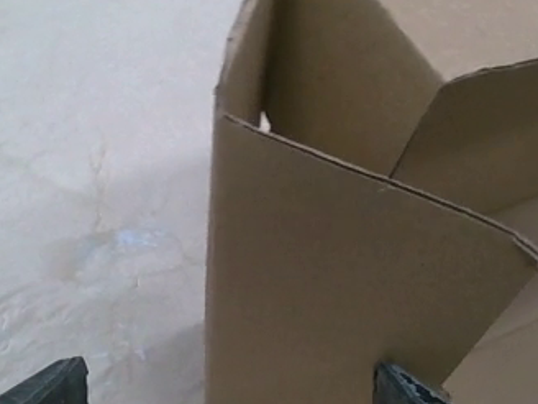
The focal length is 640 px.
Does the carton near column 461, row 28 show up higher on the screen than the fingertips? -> yes
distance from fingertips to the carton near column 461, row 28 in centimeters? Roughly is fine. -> about 9 cm
